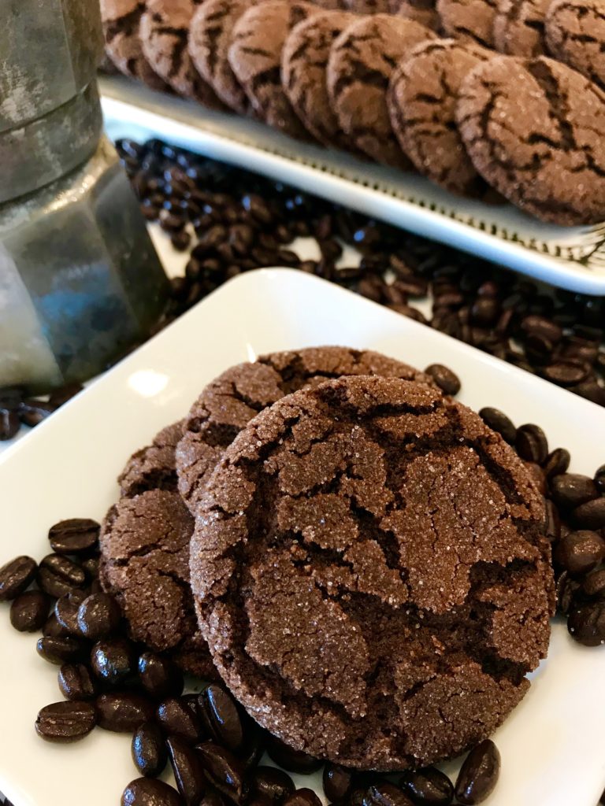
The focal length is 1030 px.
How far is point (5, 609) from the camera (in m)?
0.199
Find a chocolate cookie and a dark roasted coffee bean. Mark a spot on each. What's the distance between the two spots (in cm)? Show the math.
Chocolate cookie: at (374, 574), depth ≈ 18.0 cm
Dark roasted coffee bean: at (221, 716), depth ≈ 18.0 cm
Offset across the image ≈ 3.7 cm
Depth offset = 18.0 − 18.0 = 0.0 cm
Straight-line distance = √(offset across the image² + depth offset²) = √(3.7² + 0.0²) = 3.7 cm
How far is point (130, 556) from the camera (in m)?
0.199
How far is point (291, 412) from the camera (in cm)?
19.0
